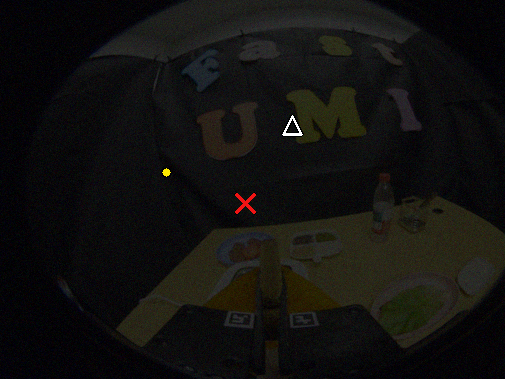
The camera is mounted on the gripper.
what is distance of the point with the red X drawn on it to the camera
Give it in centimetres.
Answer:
85.0
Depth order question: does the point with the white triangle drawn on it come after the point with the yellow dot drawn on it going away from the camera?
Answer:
no
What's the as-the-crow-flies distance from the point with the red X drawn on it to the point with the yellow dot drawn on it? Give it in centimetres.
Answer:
48.5
